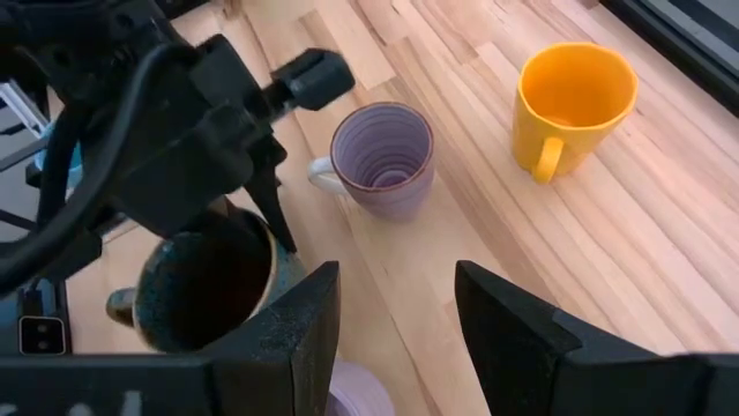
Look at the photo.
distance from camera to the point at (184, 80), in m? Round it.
Somewhere near 0.14 metres.
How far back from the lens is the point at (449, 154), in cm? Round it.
Depth: 41 centimetres.
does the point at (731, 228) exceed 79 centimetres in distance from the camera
No.
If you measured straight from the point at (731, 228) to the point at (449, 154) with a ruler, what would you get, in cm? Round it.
Straight line: 26 centimetres.
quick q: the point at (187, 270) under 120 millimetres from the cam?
No.
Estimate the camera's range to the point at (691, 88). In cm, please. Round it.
Roughly 38 centimetres from the viewpoint.
